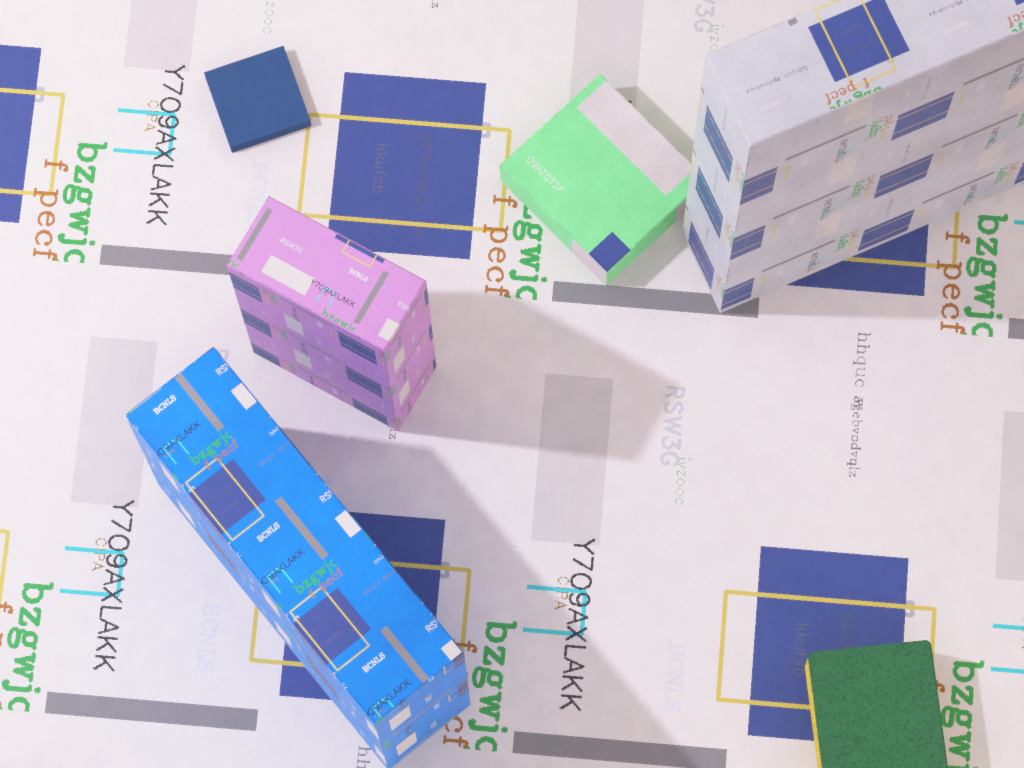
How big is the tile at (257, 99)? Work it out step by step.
Physical span ≈ 4.9 cm
Edge pixels: (244, 59), (271, 139)
Span in the image = √((271 - 244)² + (139 - 59)²) = 84 px
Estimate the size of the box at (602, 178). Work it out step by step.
Physical span ≈ 8.8 cm
Edge pixels: (547, 123), (659, 235)
Span in the image = √((659 - 547)² + (235 - 123)²) = 158 px
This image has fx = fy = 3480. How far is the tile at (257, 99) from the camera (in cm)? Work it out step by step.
Depth = focal length · physical span / span in the image = 3480 · 4.9 / 84 = 203.0 cm
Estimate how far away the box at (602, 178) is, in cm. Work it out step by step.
Depth = focal length · physical span / span in the image = 3480 · 8.8 / 158 = 193.8 cm
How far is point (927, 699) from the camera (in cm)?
182.6
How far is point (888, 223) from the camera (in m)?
1.884
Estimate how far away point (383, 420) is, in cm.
188.9
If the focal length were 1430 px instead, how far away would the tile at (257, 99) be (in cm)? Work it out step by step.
Depth = focal length · physical span / span in the image = 1430 · 4.9 / 84 = 83.4 cm
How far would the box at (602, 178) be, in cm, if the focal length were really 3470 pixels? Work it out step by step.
Depth = focal length · physical span / span in the image = 3470 · 8.8 / 158 = 193.3 cm
